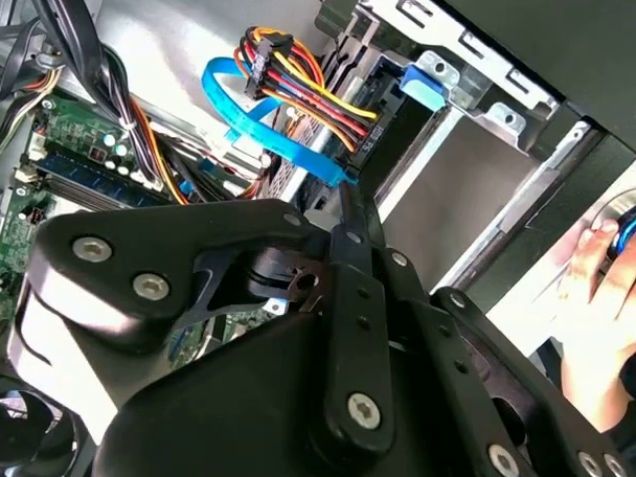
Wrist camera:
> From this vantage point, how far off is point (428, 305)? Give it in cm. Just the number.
10.3
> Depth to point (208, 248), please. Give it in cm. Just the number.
9.1
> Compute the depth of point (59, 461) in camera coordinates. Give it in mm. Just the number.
309
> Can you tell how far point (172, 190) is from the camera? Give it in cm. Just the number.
26.3
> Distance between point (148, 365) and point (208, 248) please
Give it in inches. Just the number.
1.1
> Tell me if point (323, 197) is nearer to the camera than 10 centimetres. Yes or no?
no
